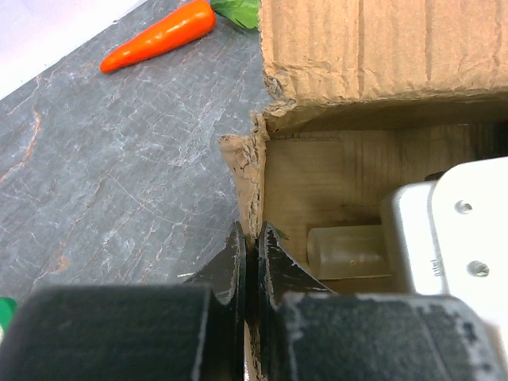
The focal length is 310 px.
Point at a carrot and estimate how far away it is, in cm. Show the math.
Pixel: (193, 20)
Edge pixels: (150, 27), (163, 52)
Span in the image = √((163 − 150)² + (52 − 27)²) = 28 px
Real span ≈ 3.6 cm
Depth = focal length × real span ÷ span in the image = 310 × 3.6 ÷ 28 = 39.9 cm
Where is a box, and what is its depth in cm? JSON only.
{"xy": [389, 90], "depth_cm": 12.2}
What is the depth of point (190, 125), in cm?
39.6
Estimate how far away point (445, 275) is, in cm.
9.7
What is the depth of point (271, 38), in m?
0.113
